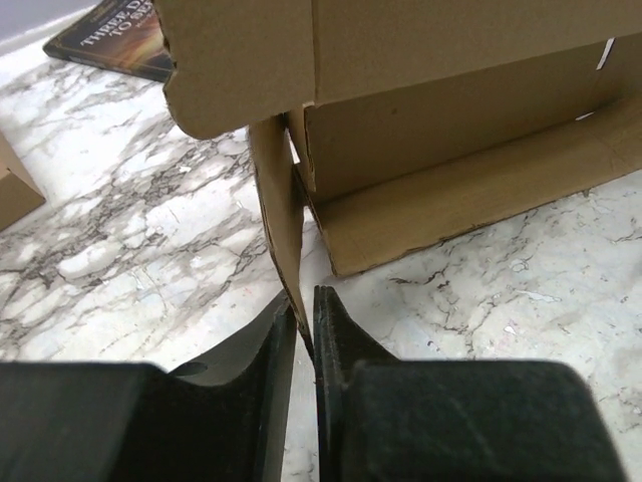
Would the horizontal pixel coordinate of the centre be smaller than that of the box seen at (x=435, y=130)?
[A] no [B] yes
[B]
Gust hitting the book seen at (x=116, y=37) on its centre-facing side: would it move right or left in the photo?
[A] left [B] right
[A]
